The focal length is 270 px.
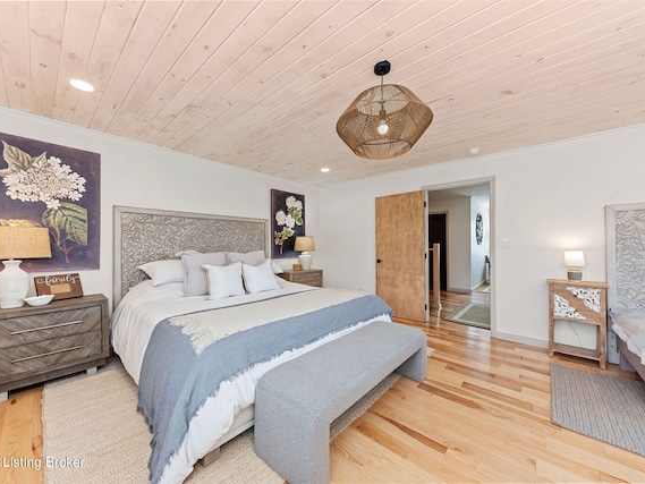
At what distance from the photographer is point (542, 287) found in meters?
3.08

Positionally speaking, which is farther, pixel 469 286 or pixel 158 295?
pixel 469 286

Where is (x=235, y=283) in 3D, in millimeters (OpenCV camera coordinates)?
(-871, 419, 2638)

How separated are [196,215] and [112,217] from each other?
86 cm

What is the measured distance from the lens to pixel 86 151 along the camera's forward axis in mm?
2614

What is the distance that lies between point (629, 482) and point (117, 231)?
418 cm

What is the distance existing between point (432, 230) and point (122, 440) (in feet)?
23.3

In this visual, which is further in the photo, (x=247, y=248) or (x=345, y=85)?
(x=247, y=248)

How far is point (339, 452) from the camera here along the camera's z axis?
154cm

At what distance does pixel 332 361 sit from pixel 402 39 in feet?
6.25

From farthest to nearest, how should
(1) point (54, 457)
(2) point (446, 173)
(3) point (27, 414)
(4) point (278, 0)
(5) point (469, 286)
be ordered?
(5) point (469, 286) > (2) point (446, 173) > (3) point (27, 414) > (1) point (54, 457) > (4) point (278, 0)

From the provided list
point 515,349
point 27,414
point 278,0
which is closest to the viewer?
point 278,0

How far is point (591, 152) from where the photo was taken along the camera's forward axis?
2796 mm

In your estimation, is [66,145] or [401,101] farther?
[66,145]

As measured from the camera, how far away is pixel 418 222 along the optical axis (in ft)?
13.1

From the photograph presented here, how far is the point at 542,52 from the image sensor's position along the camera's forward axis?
1.58 metres

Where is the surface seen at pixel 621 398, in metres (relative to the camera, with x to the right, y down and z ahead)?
(2.26, 1.18, 2.04)

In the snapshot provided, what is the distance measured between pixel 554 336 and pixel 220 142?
4.28 m

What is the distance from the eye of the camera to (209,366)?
4.51ft

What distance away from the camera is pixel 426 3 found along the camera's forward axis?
1265mm

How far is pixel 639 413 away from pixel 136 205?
4650 millimetres

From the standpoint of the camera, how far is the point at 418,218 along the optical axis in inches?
157

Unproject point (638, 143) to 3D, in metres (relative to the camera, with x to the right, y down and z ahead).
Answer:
(3.02, -0.94, 2.58)
